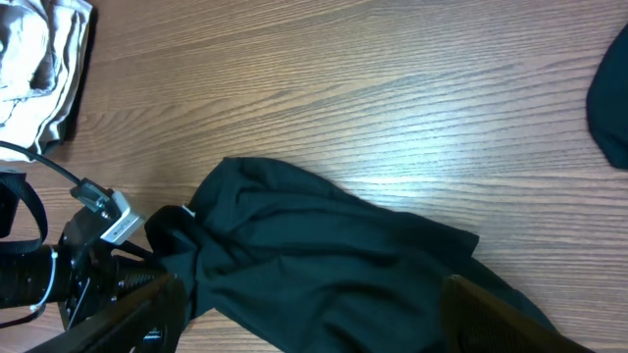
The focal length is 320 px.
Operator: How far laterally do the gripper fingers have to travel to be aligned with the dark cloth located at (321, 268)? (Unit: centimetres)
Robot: 1.1 cm right
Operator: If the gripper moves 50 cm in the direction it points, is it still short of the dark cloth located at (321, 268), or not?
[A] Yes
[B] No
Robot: B
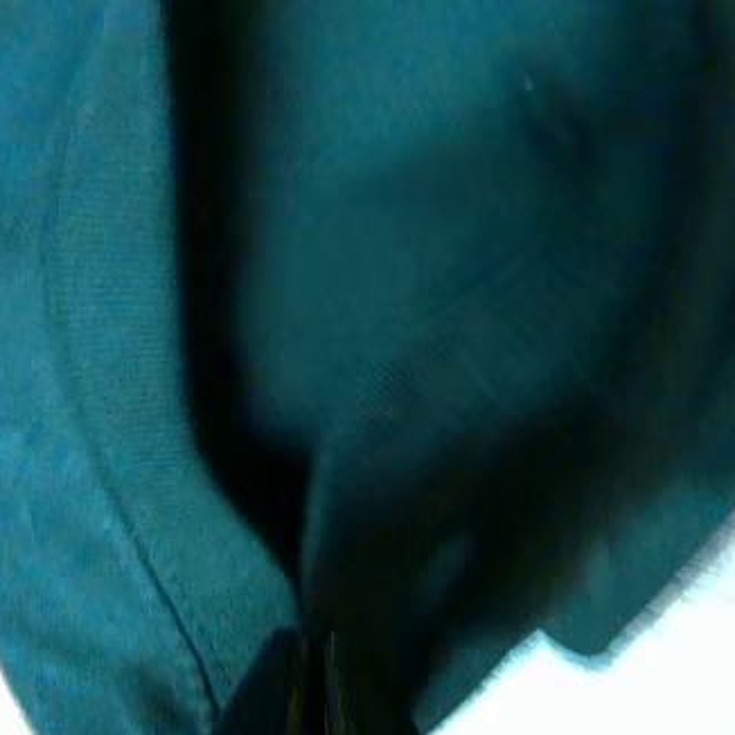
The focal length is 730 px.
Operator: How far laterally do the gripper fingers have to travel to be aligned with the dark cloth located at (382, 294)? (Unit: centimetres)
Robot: 1.5 cm right
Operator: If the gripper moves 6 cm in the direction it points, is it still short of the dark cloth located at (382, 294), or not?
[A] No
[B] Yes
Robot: B
